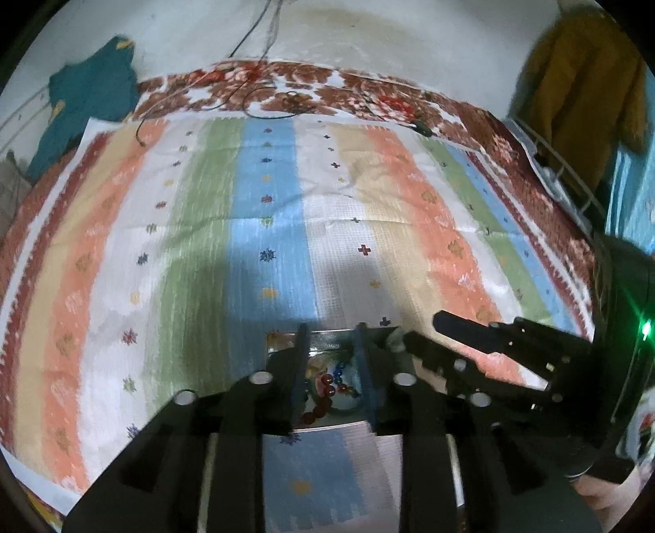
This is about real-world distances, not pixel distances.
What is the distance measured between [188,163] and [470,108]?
1.157 metres

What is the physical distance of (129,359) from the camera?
8.37 inches

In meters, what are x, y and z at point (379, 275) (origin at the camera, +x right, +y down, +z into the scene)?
(0.069, 0.007, 0.362)

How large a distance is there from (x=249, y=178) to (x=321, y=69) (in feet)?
2.119

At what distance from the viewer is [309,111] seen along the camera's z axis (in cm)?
62.8

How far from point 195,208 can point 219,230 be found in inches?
2.79

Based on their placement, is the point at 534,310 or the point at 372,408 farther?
the point at 534,310

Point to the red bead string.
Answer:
(324, 394)

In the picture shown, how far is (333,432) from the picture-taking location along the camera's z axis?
0.231 meters

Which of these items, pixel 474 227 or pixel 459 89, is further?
pixel 459 89

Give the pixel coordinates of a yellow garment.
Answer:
(581, 74)

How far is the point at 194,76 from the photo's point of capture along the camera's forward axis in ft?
1.928

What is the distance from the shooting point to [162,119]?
1.582 ft

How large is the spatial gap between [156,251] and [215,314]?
0.462 feet

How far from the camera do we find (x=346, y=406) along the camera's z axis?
0.834 feet

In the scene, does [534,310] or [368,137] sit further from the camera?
[368,137]

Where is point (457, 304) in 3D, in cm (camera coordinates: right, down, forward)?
(20.2, 5.3, 36.7)

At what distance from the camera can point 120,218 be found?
1.019 ft

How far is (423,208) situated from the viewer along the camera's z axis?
476 millimetres
